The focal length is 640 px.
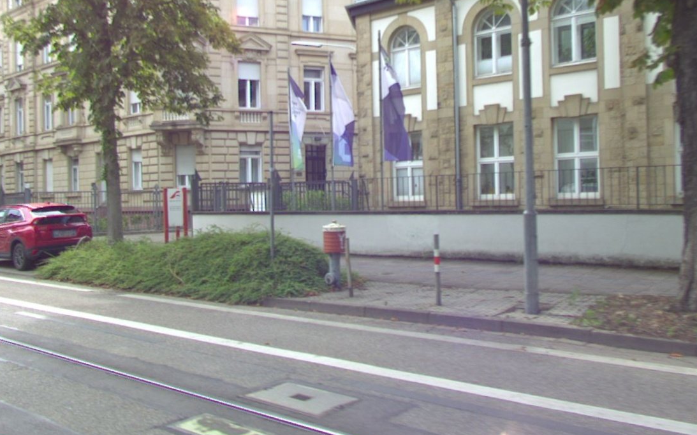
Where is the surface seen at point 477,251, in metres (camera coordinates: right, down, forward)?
(2.62, 0.67, 13.12)

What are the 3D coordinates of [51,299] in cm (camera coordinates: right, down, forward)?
(-523, 141, 1103)

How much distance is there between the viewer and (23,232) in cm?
1542

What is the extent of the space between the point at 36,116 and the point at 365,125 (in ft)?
80.4

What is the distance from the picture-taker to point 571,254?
1200cm

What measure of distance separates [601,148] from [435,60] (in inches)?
231

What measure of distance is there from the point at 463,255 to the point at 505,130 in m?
7.71

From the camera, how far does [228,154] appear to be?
29481 mm

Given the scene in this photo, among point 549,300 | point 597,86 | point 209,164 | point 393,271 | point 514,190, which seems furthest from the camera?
point 209,164

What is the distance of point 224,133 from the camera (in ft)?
96.3

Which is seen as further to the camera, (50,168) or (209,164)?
(50,168)

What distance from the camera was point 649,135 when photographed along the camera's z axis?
16.7 meters

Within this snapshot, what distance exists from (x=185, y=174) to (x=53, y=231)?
14.1m

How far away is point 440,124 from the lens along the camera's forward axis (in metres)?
20.3

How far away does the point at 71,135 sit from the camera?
111 feet

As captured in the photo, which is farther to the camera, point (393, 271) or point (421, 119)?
point (421, 119)

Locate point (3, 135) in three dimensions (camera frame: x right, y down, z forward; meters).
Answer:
(-22.07, -5.13, 39.56)

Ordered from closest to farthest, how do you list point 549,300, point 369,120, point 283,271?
1. point 549,300
2. point 283,271
3. point 369,120

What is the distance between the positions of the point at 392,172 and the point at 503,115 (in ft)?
14.4

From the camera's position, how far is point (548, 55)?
18.2 m

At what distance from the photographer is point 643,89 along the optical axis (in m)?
16.7

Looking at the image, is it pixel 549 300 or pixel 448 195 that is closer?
pixel 549 300

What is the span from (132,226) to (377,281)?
22.8 m
